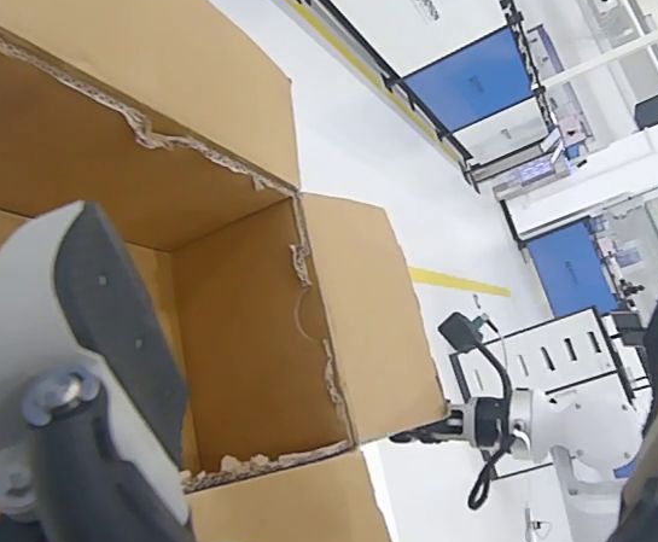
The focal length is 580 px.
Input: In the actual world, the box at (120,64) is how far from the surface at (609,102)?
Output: About 21.7 feet
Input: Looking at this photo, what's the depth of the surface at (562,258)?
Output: About 19.6 feet
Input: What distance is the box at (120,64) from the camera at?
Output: About 1.2 feet
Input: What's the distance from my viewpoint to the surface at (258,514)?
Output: About 1.2 feet
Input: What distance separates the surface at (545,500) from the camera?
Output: About 12.2 feet
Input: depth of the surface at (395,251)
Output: About 2.0 feet
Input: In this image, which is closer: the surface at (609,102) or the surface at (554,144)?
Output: The surface at (554,144)
